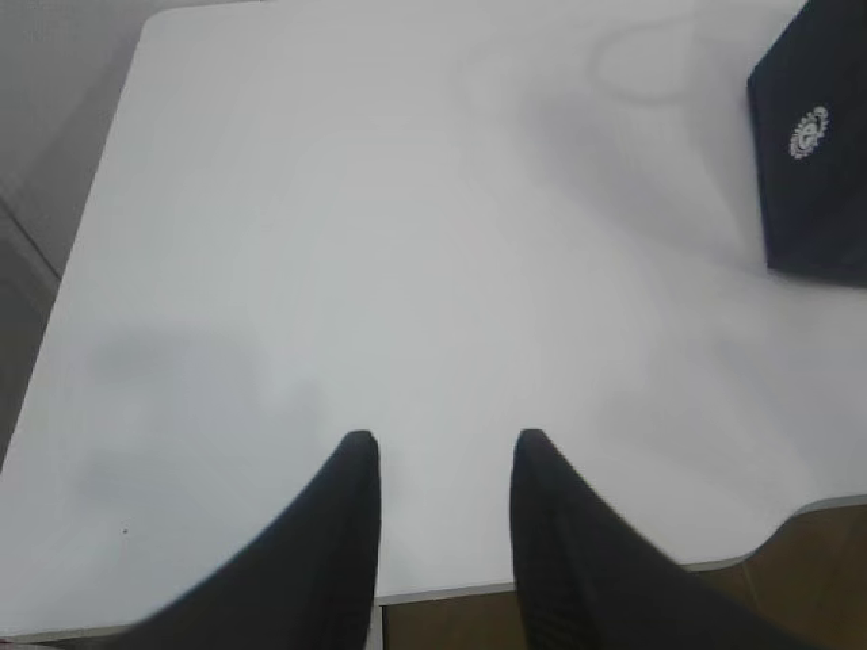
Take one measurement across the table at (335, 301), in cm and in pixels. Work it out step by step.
Physical span ≈ 50.3 cm
Endpoints: (48, 329), (761, 260)
Apparent span = √((761 − 48)² + (329 − 260)²) = 716 px
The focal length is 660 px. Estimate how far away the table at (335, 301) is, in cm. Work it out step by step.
Depth = focal length × physical span ÷ apparent span = 660 × 50.3 ÷ 716 = 46.4 cm
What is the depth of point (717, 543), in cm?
36.6
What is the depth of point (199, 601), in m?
0.069
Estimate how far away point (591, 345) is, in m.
0.445
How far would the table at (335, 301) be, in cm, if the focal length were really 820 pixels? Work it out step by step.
Depth = focal length × physical span ÷ apparent span = 820 × 50.3 ÷ 716 = 57.6 cm
